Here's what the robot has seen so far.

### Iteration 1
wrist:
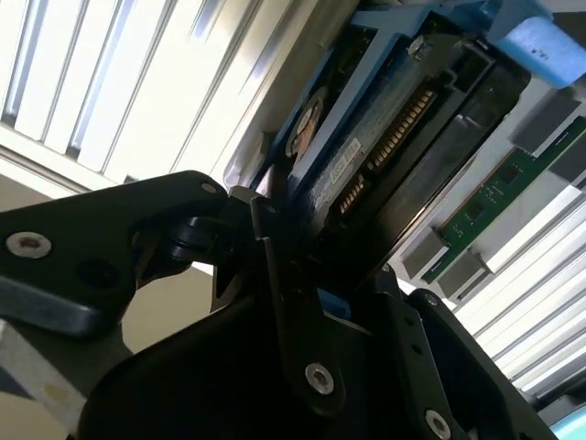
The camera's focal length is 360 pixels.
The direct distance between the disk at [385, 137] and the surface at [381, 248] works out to 3.2 cm.
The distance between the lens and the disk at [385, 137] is 10.3 cm.
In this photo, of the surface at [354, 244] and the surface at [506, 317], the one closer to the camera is the surface at [354, 244].

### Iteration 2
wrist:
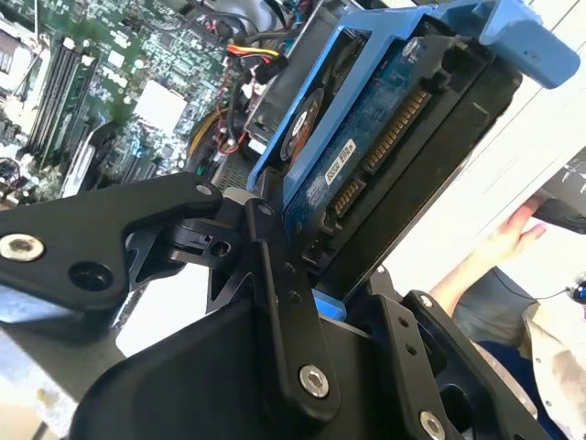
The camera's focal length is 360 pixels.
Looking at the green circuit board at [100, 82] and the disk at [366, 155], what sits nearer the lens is the disk.
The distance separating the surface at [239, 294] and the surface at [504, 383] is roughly 7.3 cm.
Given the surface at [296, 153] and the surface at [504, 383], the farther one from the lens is the surface at [296, 153].
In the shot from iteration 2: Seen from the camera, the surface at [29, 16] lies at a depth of 36.5 cm.
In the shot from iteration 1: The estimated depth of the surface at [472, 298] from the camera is 29.6 cm.
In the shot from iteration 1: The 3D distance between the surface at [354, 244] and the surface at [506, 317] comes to 27.7 cm.
